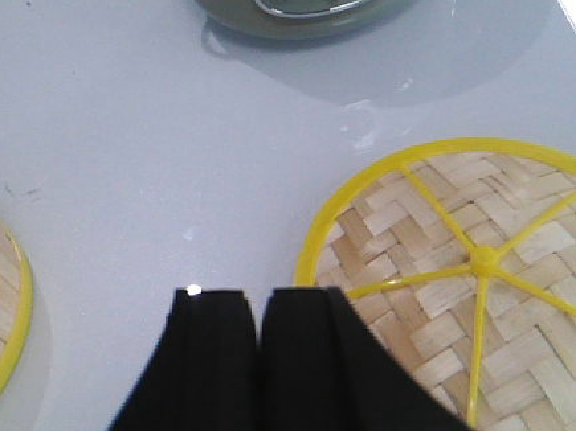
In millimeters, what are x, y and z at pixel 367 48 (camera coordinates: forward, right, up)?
(543, 67, 140)

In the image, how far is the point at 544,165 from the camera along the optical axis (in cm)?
42.1

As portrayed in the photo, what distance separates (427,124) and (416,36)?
0.098 m

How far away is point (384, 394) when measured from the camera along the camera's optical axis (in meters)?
0.085

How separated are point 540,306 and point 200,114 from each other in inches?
11.78

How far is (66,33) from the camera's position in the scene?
2.057ft

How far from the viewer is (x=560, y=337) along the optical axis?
0.349 metres

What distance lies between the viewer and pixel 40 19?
64.9cm

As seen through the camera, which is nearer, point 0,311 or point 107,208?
point 0,311

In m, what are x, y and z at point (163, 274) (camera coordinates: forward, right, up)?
(0.452, -0.086, -0.041)

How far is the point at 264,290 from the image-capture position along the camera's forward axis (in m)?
0.433

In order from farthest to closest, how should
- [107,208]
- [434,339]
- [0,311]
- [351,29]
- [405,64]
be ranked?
[351,29] → [405,64] → [107,208] → [0,311] → [434,339]

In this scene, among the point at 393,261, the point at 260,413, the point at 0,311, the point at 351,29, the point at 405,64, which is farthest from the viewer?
the point at 351,29

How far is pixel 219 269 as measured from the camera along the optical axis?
447 millimetres

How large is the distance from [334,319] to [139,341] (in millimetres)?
343

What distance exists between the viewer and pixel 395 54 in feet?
1.746

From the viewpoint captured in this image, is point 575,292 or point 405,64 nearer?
point 575,292

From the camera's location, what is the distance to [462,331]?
0.357 m

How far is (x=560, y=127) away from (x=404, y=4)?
18.0 centimetres

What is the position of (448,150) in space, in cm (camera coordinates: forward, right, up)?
(44.2, 10.7, 4.4)

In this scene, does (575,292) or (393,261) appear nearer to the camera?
(575,292)

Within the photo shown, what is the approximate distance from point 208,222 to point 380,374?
0.387 meters

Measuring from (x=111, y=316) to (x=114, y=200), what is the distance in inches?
3.89
